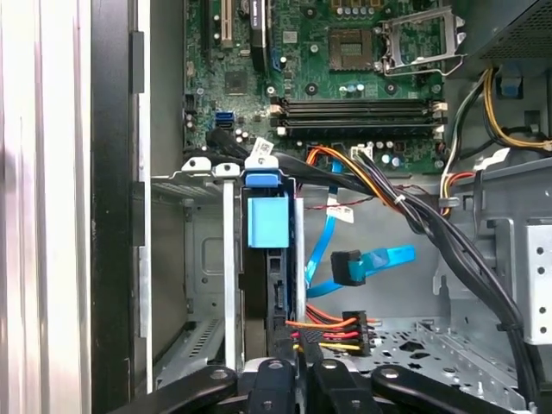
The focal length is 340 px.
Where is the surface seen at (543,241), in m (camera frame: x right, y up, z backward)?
(0.138, -0.015, -0.172)

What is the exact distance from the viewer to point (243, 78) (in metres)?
0.32

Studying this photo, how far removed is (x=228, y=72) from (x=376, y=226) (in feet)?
0.67

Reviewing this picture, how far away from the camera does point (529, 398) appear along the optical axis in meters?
0.18

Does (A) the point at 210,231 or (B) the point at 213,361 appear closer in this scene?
(B) the point at 213,361

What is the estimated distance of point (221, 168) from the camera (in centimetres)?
17.9

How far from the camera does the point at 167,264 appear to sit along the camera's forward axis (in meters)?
0.27

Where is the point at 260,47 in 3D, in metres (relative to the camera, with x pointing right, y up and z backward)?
(-0.010, 0.124, -0.259)

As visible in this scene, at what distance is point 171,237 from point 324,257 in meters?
0.15

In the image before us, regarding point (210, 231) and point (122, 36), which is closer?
point (122, 36)

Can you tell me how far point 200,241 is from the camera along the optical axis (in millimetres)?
333

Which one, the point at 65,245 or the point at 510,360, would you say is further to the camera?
the point at 65,245

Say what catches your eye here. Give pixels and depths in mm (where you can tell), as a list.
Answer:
- grey metal drive cage [229,259]: 181 mm
- green motherboard [346,60]: 322 mm
- flat blue data cable [370,264]

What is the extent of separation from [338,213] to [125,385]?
0.18m

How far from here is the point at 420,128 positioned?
29.4 cm

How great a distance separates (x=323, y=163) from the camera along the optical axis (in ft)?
0.99

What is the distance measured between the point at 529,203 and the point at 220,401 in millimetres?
221

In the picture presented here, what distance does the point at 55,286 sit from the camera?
0.34 m
